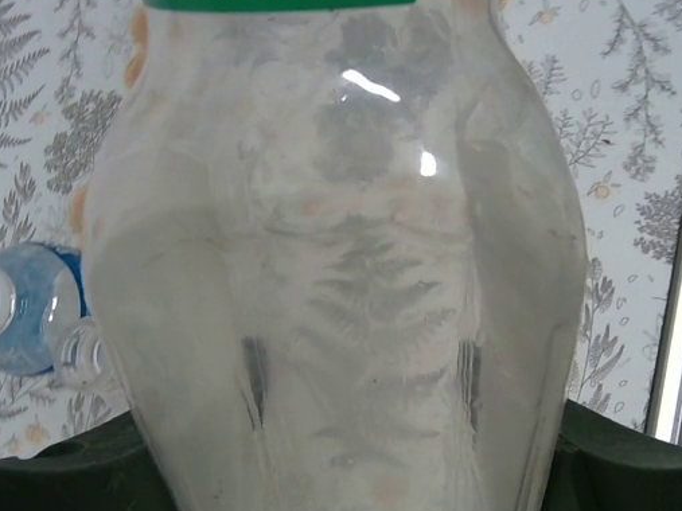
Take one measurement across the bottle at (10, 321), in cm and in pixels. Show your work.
Real span ≈ 5.7 cm
Opposite edges: (10, 248), (10, 373)
Apparent span = 373 − 248 = 125 px
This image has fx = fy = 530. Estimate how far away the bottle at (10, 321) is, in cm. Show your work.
Depth = focal length × real span / apparent span = 530 × 5.7 / 125 = 24.2 cm
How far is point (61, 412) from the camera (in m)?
0.361
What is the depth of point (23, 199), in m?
0.391
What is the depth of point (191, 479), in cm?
8.8
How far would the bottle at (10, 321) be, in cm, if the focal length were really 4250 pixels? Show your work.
Depth = focal length × real span / apparent span = 4250 × 5.7 / 125 = 193.8 cm
